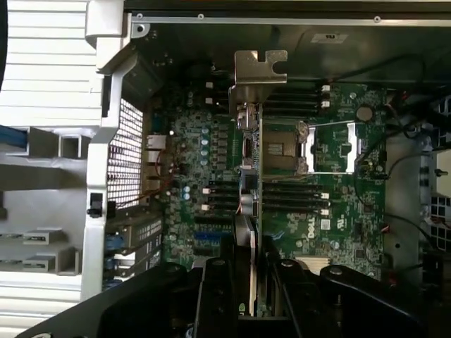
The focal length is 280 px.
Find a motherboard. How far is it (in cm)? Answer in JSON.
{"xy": [307, 144], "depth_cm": 34.8}
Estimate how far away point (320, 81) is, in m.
0.352
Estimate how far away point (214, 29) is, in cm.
23.3
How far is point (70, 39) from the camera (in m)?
0.404
